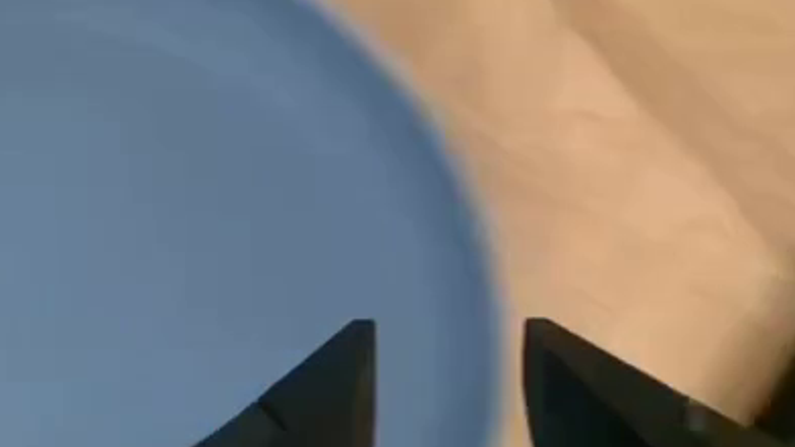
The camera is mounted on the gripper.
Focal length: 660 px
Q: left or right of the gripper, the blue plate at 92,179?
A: Looks like left.
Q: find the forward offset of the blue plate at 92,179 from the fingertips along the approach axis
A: The blue plate at 92,179: 5.6 cm.
